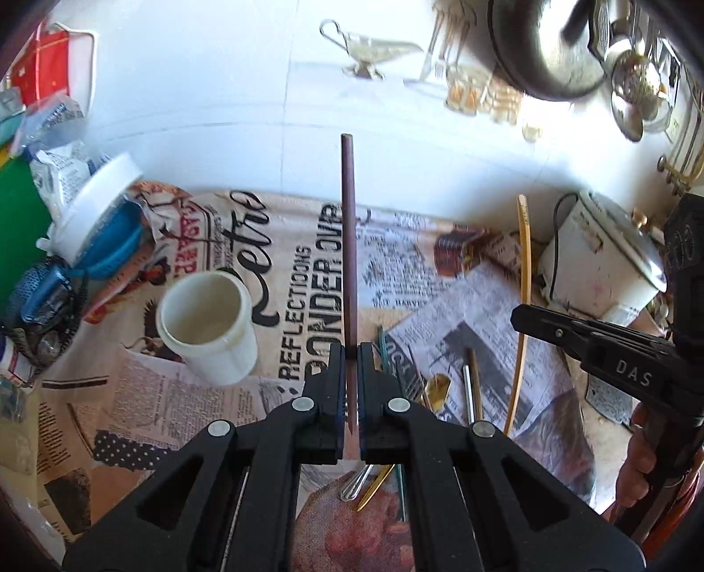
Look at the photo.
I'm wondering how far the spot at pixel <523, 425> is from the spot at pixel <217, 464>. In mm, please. It's about 371 mm.
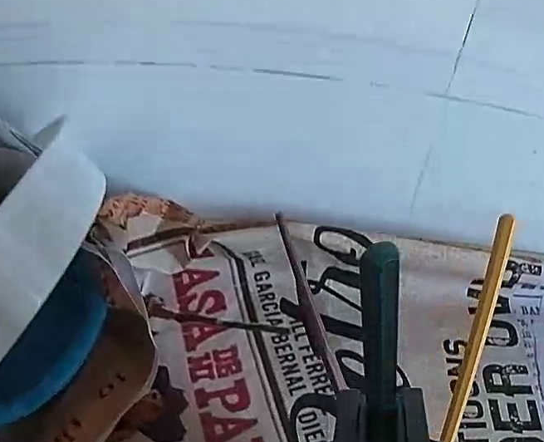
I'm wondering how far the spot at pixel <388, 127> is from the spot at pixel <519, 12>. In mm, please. It's about 118 mm.
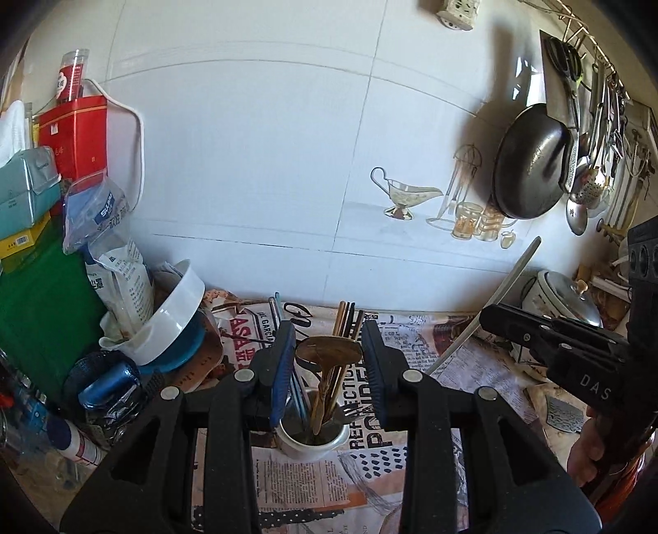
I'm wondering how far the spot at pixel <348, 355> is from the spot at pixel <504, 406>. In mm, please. It's about 75 mm.
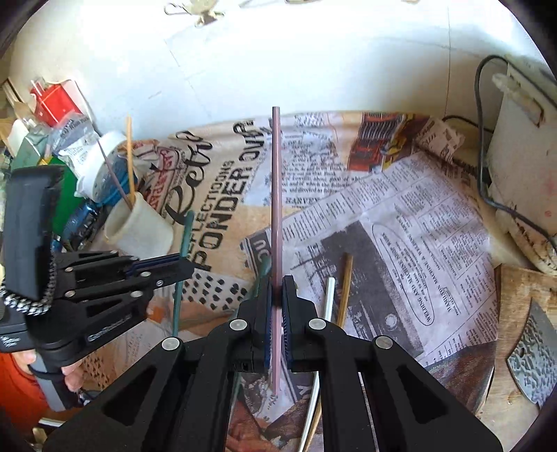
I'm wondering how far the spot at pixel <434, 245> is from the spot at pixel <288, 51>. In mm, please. It's about 325 mm.
